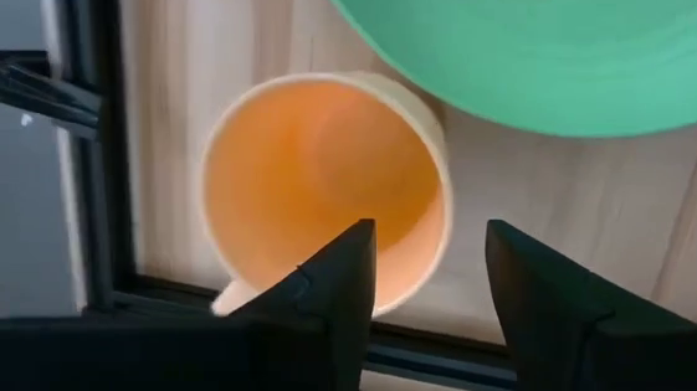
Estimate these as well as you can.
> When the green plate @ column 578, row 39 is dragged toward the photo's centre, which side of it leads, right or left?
Left
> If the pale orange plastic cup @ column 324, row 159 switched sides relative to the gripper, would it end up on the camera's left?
No
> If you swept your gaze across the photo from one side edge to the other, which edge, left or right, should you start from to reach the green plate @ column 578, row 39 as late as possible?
Left
